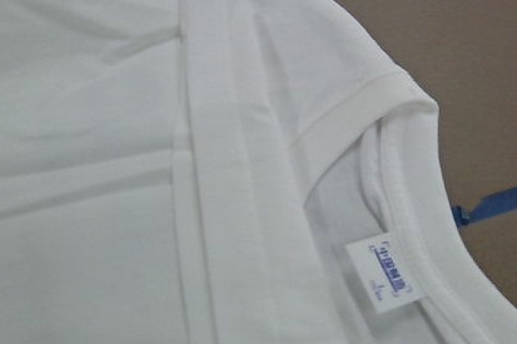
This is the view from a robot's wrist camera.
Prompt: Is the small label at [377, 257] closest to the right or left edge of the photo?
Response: right

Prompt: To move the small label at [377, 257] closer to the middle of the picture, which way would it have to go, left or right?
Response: left

